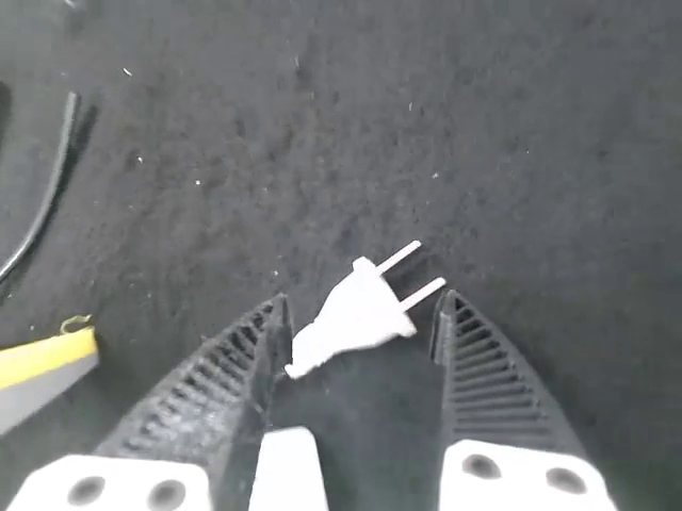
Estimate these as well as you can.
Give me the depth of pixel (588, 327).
12.4 centimetres.
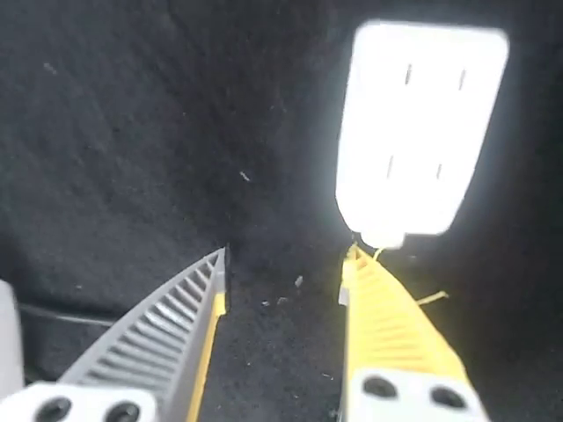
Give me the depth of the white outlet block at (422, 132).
11.5 centimetres.
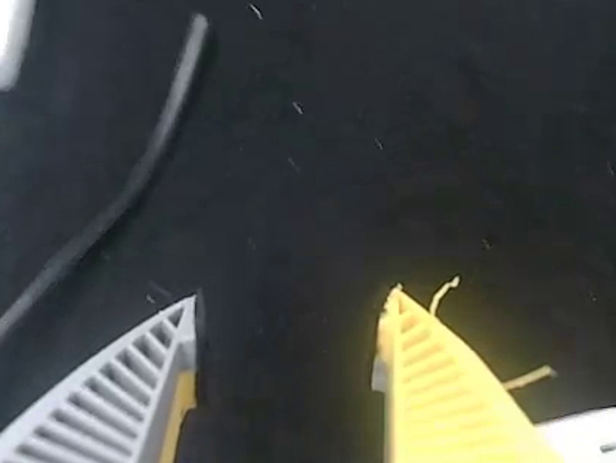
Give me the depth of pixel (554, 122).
24.7 centimetres.
